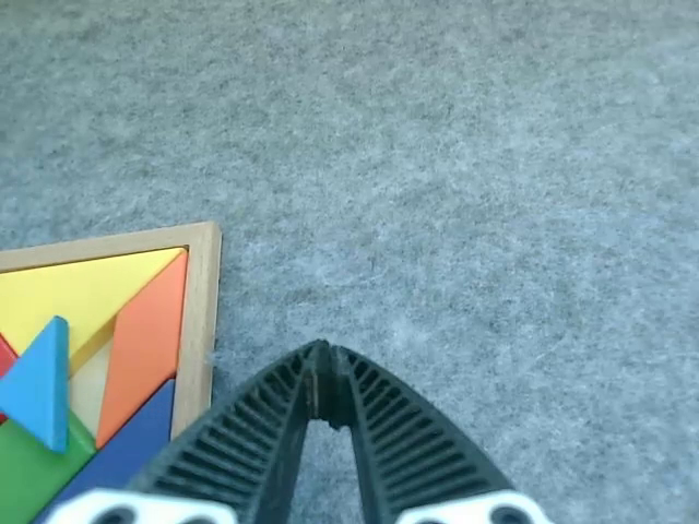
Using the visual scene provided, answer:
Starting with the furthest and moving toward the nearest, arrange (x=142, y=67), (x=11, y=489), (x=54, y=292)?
(x=142, y=67) > (x=54, y=292) > (x=11, y=489)

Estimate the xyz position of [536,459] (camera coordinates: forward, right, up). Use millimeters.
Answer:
(150, 52, -60)

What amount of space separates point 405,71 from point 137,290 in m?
0.154

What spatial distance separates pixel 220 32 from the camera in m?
0.269

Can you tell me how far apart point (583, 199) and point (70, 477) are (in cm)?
20.4

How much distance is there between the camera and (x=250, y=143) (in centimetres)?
22.8

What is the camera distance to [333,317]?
7.14 inches

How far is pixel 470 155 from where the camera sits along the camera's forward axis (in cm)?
20.7

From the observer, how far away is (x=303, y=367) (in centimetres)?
11.5

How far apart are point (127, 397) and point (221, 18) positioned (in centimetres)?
21.1

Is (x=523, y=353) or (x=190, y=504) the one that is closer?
(x=190, y=504)

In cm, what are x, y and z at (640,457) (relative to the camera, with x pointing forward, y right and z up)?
(14.6, 8.2, -5.8)

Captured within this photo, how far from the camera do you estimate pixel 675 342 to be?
0.525 ft

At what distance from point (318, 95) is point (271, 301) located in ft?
0.352

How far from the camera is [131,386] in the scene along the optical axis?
0.170 m

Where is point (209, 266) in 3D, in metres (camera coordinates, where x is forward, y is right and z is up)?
(0.190, -0.060, -0.002)

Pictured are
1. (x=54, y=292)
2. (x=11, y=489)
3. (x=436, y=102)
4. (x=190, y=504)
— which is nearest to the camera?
(x=190, y=504)

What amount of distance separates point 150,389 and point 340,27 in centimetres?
19.7

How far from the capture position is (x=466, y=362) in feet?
0.546

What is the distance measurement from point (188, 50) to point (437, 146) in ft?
0.496

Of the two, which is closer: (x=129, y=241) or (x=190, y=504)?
(x=190, y=504)

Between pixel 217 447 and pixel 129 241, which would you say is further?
pixel 129 241

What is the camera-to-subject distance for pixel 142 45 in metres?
0.273
